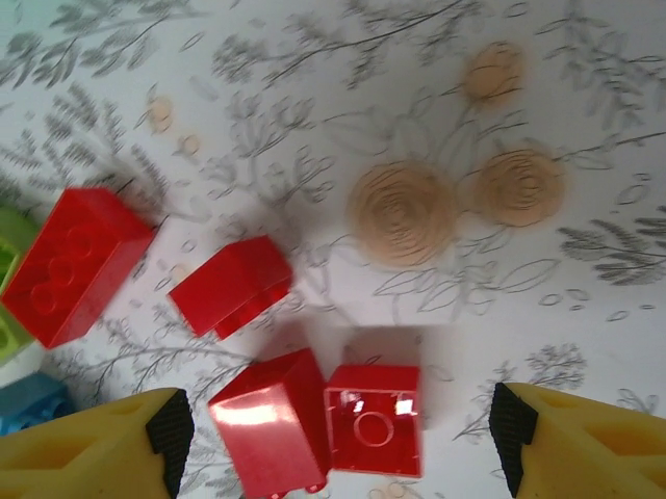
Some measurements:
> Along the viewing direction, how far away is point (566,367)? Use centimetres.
14 cm
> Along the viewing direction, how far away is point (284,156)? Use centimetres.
16 cm
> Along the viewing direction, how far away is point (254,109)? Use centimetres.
16 cm
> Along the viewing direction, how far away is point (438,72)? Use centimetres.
14 cm
